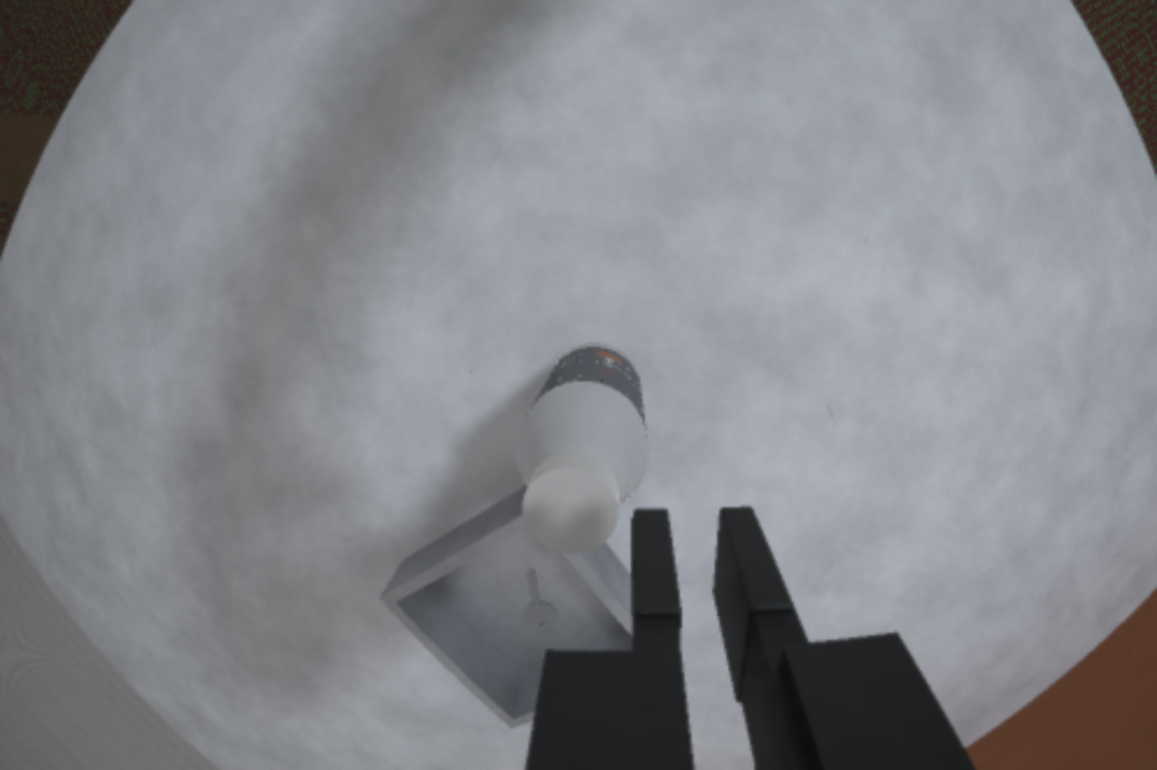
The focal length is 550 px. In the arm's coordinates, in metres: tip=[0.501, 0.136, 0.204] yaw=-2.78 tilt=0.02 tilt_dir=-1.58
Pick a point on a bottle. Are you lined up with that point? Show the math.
Bottle: pixel (578, 431)
Spot straight below the gripper: (649, 356)
Gap right in the picture ≈ -0.030 m
Gap up in the picture ≈ 0.000 m
Picture right, in the arm's axes = (cos(yaw), sin(yaw)) = (cos(-2.78), sin(-2.78)) = (-0.935, -0.354)
Picture up, in the arm's axes = (-sin(yaw), cos(yaw)) = (0.354, -0.935)
Move = gap right × picture right + gap up × picture up = -0.030 × (-0.935, -0.354) + 0.000 × (0.354, -0.935) = (0.028, 0.011) m
Goal = tip + move = (0.501, 0.136) + (0.028, 0.011) = (0.529, 0.147) m
Length of the move = √(0.028² + 0.011²) = 0.030 m
Lined up (within 0.02 m)? 0.030 ≥ 0.02, so no
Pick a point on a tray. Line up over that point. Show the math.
Tray: pixel (497, 601)
Spot straight below the gripper: (649, 356)
Gap right in the picture ≈ -0.104 m
Gap up in the picture ≈ -0.168 m
Picture right, in the arm's axes = (cos(yaw), sin(yaw)) = (cos(-2.78), sin(-2.78)) = (-0.935, -0.354)
Picture up, in the arm's axes = (-sin(yaw), cos(yaw)) = (0.354, -0.935)
Move = gap right × picture right + gap up × picture up = -0.104 × (-0.935, -0.354) + (-0.168) × (0.354, -0.935) = (0.038, 0.194) m
Goal = tip + move = (0.501, 0.136) + (0.038, 0.194) = (0.539, 0.330) m
Length of the move = √(0.038² + 0.194²) = 0.198 m
Lined up to begin with (within 0.02 m)? 0.198 ≥ 0.02, so no
